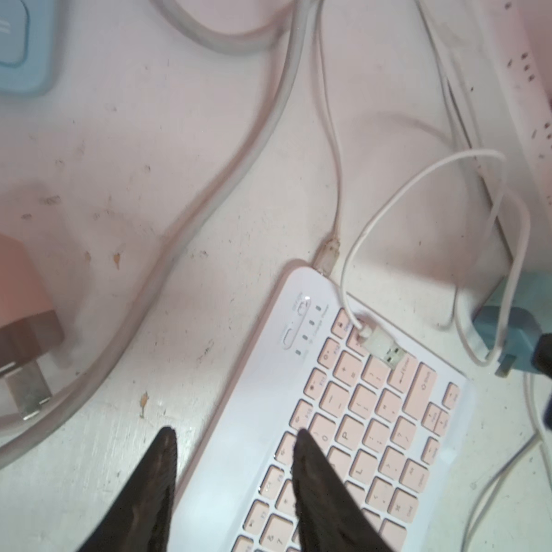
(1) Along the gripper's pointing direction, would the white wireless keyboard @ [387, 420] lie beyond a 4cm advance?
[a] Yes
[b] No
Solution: [a] Yes
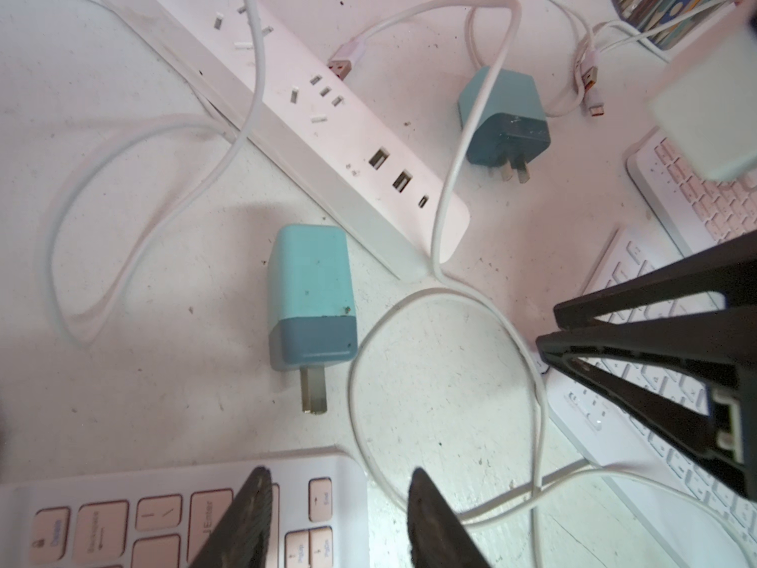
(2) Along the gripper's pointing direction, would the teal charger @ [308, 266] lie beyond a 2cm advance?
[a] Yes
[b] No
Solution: [a] Yes
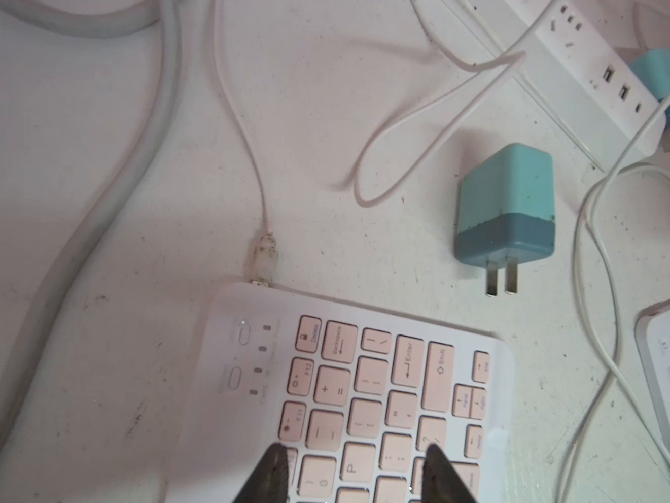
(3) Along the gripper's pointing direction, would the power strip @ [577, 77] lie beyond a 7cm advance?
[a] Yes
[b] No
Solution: [a] Yes
